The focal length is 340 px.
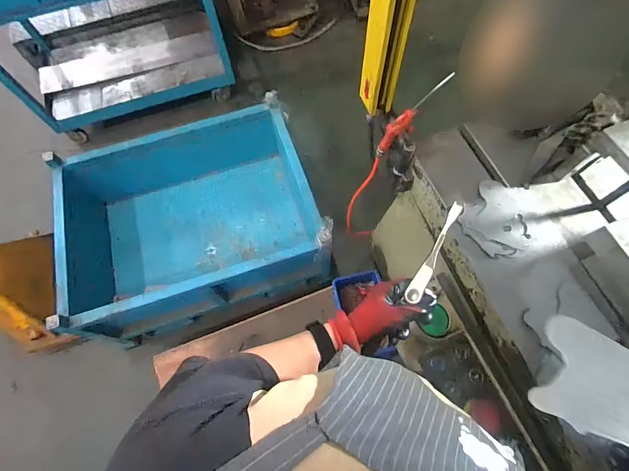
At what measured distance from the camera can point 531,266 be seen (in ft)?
2.160

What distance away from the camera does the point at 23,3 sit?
1398 mm

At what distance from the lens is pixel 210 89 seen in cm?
200.5

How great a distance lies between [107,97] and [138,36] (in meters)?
0.501

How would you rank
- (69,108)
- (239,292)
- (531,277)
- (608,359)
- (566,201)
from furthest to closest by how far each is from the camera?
(69,108)
(239,292)
(566,201)
(531,277)
(608,359)

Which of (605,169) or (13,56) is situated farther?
(13,56)

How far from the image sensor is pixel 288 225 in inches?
62.60

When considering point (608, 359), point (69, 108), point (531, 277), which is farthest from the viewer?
point (69, 108)

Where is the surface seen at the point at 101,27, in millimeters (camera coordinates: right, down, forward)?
(-1317, -1291, 2098)

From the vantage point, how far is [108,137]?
2089 millimetres

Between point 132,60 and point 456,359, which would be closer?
point 456,359

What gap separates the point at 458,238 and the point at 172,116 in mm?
2027

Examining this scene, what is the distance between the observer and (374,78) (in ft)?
2.214

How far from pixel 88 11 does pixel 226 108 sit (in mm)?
1010

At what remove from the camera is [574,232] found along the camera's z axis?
2.313 ft

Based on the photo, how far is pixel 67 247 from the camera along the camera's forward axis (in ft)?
4.268

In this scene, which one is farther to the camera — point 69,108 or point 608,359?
point 69,108

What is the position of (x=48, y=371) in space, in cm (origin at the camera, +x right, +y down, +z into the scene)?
(-123.4, 63.0, 157.5)

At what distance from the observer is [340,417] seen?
27.7 cm

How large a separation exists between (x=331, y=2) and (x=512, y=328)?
95.95 inches

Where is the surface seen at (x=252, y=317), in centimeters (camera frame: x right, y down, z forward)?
(-28.6, 38.2, 157.4)

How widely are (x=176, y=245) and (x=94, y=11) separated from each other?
1694 mm

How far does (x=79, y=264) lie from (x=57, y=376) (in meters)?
0.616
